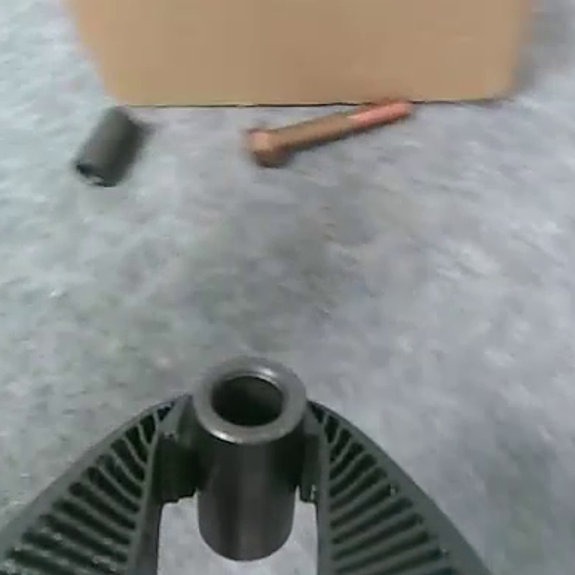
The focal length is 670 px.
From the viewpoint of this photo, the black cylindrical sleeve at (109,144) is 0.298 m away.
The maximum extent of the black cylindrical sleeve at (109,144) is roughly 0.035 m.
